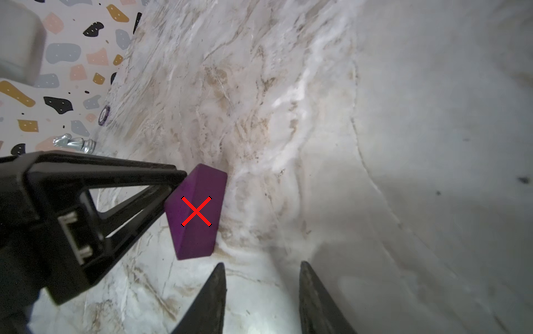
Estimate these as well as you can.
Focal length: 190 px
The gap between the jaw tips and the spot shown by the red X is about six centimetres.
